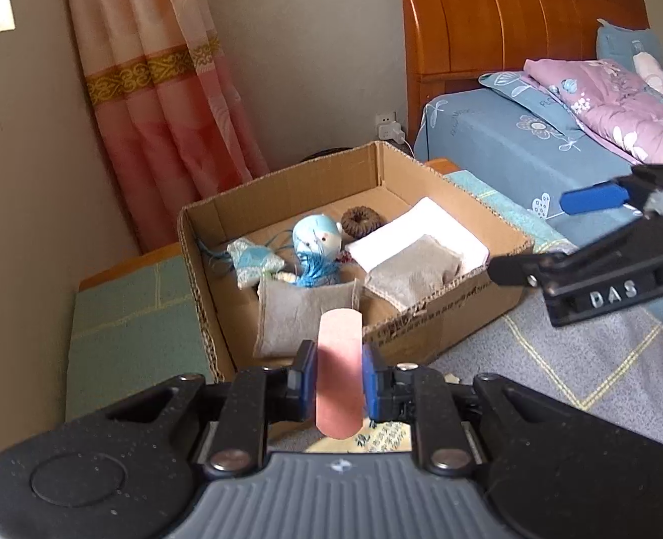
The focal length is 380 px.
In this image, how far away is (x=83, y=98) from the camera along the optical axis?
57.0 cm

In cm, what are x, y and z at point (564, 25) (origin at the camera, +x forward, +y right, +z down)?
(106.6, 94.8, -99.2)

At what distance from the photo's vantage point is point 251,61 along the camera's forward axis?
3.309ft

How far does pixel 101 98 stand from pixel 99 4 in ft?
0.66

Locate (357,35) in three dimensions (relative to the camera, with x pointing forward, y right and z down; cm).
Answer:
(107.0, 8.3, -77.6)

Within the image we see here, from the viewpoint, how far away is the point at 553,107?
857 mm

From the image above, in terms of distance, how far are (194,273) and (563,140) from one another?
94.1 cm

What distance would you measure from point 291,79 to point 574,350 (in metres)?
1.12

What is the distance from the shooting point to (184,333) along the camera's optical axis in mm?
336

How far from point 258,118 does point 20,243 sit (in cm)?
95.3

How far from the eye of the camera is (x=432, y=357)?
282mm

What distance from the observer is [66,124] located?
47.5cm

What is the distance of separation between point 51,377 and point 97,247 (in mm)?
302

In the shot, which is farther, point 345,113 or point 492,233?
point 345,113

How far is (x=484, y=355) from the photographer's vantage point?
0.28 meters

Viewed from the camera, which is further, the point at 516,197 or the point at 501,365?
the point at 516,197

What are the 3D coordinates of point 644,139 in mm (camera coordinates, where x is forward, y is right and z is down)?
(636, 765, -312)

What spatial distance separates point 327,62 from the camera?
1099 mm

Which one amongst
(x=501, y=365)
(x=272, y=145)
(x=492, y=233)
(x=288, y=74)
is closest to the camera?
(x=501, y=365)

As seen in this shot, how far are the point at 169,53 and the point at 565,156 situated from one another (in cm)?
90.6

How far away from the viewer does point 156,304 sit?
0.37 meters

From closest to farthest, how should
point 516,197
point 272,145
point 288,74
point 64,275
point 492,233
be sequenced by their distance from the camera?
point 492,233 < point 64,275 < point 516,197 < point 288,74 < point 272,145

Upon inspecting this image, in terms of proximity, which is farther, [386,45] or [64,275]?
[386,45]
